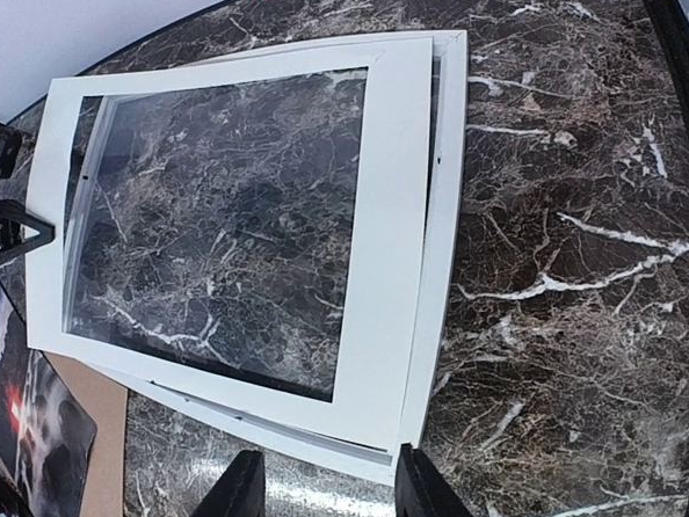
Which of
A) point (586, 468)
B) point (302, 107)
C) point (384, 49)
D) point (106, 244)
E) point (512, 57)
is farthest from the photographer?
point (106, 244)

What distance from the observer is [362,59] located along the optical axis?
307 mm

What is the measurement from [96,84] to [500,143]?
1.311 ft

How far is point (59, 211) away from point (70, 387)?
0.218 m

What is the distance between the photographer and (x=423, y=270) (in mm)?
257

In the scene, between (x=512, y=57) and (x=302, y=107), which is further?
(x=302, y=107)

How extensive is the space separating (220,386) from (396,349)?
0.153 meters

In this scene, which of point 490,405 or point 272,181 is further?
point 272,181

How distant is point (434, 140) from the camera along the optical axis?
0.272 meters

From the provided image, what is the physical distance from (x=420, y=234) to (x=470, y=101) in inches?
4.34

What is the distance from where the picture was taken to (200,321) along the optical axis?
326 mm

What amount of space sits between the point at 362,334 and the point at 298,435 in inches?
3.55

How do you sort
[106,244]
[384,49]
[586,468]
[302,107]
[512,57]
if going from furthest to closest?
[106,244]
[302,107]
[384,49]
[512,57]
[586,468]

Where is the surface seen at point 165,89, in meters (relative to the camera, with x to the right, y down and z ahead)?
(-0.200, -0.191, 0.389)

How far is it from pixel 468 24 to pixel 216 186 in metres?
0.260

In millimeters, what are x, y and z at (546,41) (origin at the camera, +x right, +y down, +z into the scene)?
(161, -172, 255)

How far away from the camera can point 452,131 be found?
266 millimetres

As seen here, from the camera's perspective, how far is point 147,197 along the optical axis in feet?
1.227

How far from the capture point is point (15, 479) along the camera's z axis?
432 mm

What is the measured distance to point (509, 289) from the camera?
0.245 m

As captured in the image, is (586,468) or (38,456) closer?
(586,468)

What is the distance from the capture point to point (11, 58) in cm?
43.6

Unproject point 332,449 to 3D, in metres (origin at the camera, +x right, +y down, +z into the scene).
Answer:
(-0.008, 0.133, 0.257)
